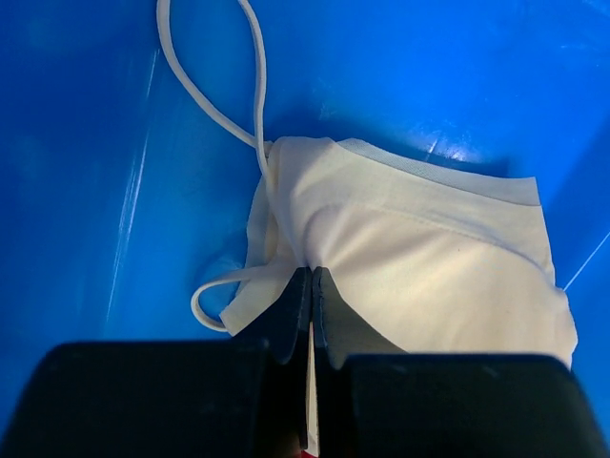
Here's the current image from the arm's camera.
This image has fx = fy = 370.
For this image, determine the depth of the spot at x=404, y=151. A rough figure will do. Don't use digits. Sixteen centimetres
What depth would a depth sensor at the camera report for the bra near x=419, y=258? A rough figure will do. Don't use digits. Sixteen centimetres
Is the spot at x=412, y=176 less than 10 centimetres away from where the picture was taken? Reply YES or NO. NO
Compute the depth of the spot at x=265, y=258 in camera coordinates. A rough figure will do. Don't use digits. Seventeen centimetres
Guess how far the spot at x=468, y=191 is from the lens. A rough figure will do. Don't use digits. Seventeen centimetres
Of the spot at x=245, y=261 and the spot at x=346, y=110, which lies nearer to the camera? The spot at x=346, y=110
